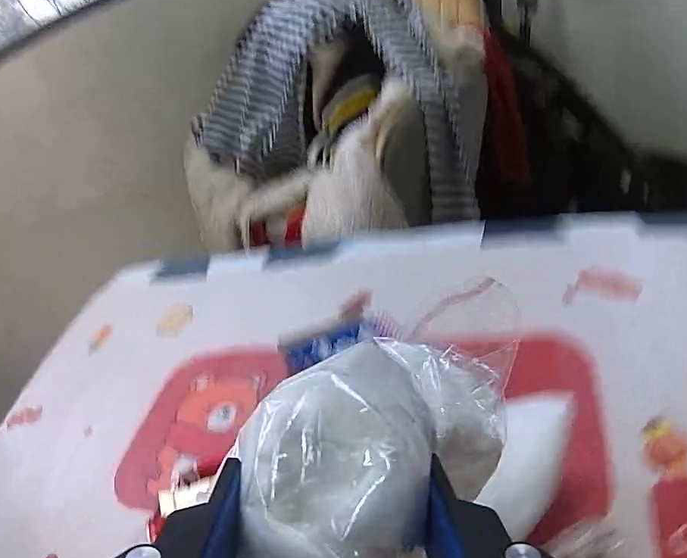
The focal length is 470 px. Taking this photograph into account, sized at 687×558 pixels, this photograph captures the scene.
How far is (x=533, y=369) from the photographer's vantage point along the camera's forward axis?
0.32 meters

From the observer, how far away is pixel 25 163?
0.86 meters

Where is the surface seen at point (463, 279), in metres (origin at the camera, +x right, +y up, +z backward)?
(0.113, 0.002, -0.434)

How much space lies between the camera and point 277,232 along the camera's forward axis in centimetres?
83.3

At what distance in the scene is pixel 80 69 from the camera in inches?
34.00

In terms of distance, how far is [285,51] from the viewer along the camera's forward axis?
76.7 cm

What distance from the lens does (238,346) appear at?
1.454 ft

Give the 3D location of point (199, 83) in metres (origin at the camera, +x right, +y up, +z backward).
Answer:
(-0.338, 0.483, -1.024)

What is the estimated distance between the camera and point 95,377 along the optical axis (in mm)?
470

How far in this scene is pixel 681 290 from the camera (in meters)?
0.34

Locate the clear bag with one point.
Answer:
(331, 475)

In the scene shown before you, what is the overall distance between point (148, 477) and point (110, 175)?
87.0cm

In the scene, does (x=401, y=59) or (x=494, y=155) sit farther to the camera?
(x=494, y=155)

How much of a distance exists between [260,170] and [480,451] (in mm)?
829

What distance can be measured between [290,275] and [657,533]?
17.26 inches

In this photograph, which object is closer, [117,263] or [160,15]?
[160,15]

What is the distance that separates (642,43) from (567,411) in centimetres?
112.2
